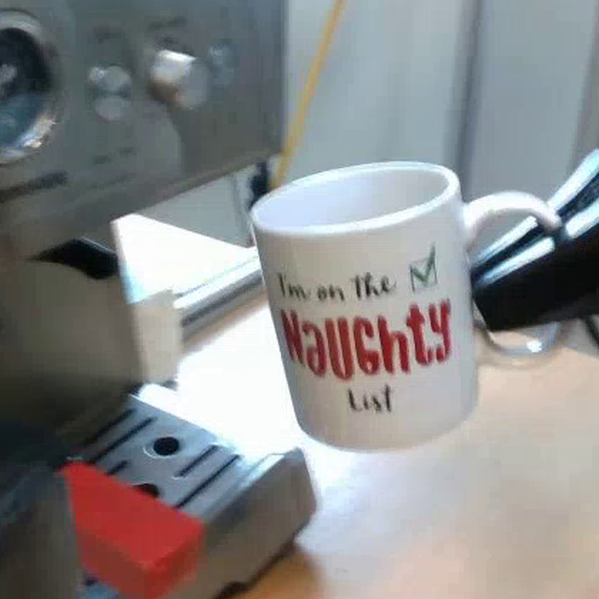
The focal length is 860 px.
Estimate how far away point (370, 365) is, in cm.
32.1
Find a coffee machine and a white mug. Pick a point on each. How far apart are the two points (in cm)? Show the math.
Coffee machine: pixel (52, 99), depth ≈ 28.5 cm
White mug: pixel (362, 246), depth ≈ 29.8 cm
Offset across the image ≈ 11.2 cm
Depth offset = 29.8 − 28.5 = 1.3 cm
Total distance = √(offset across the image² + depth offset²) = √(11.2² + 1.3²) = 11.3 cm
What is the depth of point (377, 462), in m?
0.566
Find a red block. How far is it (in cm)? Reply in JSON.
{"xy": [141, 545], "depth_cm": 22.1}
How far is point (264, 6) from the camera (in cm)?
36.7
